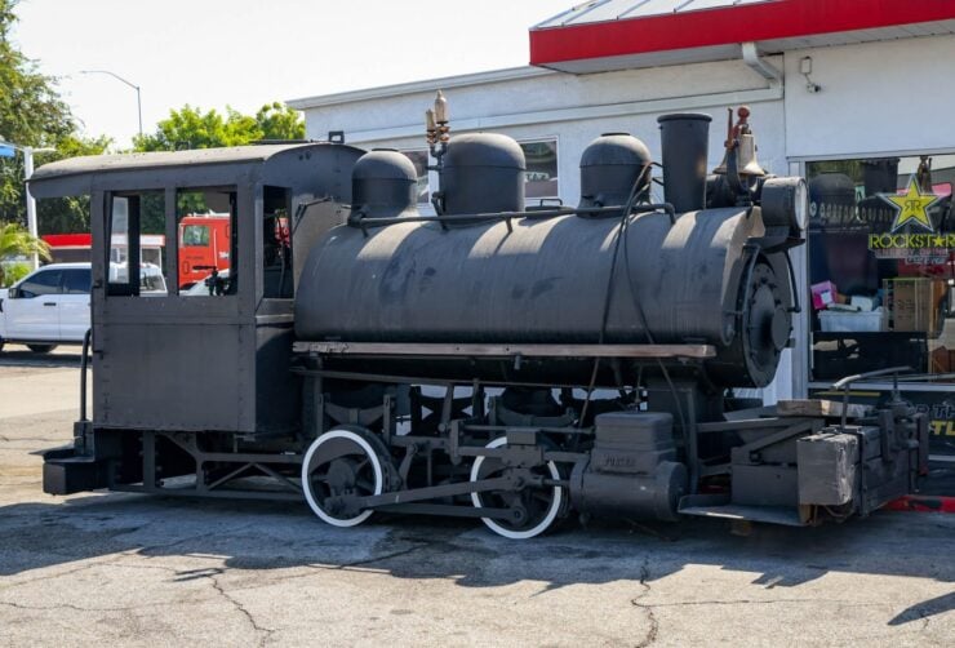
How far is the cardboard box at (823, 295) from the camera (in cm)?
1181.2
